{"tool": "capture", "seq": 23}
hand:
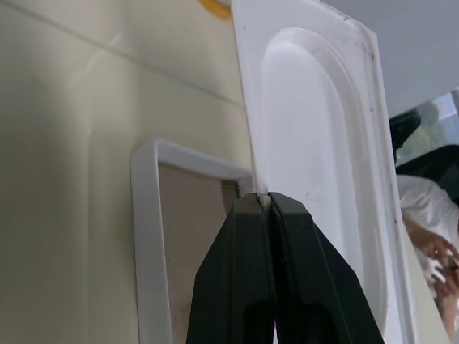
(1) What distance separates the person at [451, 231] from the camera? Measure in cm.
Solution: 109.8
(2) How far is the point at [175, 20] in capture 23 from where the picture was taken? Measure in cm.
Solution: 26.5
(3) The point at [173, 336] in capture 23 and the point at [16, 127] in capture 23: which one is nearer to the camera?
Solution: point at [16, 127] in capture 23
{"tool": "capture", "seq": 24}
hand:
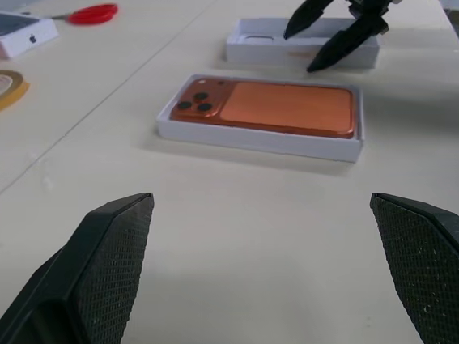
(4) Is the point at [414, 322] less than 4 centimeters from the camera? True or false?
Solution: false
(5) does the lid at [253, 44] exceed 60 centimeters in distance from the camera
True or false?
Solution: false
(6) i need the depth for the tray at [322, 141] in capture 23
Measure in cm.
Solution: 15.5
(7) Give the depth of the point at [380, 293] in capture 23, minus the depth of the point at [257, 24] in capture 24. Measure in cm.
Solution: -28.8
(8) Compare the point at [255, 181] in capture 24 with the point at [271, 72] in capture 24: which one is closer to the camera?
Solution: point at [255, 181] in capture 24
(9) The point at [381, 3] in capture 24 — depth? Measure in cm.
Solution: 31.1
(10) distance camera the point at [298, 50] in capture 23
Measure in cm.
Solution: 15.3
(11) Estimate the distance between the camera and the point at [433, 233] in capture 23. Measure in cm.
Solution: 101.8
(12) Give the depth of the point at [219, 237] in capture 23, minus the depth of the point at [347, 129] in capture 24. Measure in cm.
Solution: -17.7
